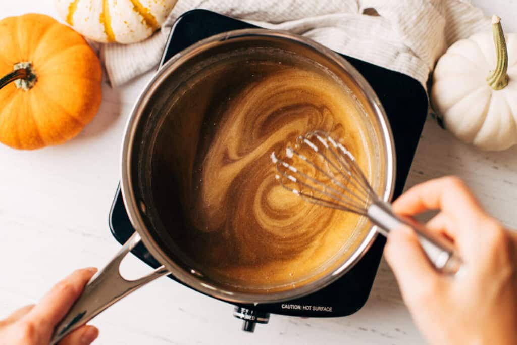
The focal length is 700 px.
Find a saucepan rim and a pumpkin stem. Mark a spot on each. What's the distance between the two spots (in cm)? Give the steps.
Saucepan rim: pixel (133, 146), depth ≈ 49.6 cm
Pumpkin stem: pixel (502, 57), depth ≈ 50.1 cm
Gap across the image ≈ 27.2 cm
Depth gap = 50.1 - 49.6 = 0.5 cm
Straight-line distance = √(gap across the image² + depth gap²) = √(27.2² + 0.5²) = 27.2 cm
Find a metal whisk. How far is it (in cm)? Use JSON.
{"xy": [350, 191], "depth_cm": 50.1}
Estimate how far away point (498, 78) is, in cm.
51.4
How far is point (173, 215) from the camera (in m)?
0.52
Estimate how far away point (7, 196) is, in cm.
60.0
